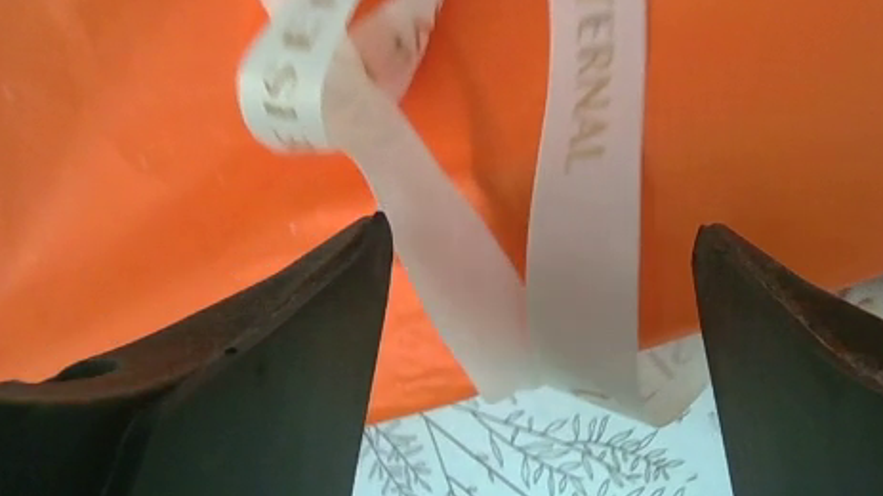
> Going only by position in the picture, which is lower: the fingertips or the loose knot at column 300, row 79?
the fingertips
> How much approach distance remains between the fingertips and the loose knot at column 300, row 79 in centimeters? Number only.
2.8
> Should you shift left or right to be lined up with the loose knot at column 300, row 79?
left
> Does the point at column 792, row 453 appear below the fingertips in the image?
yes
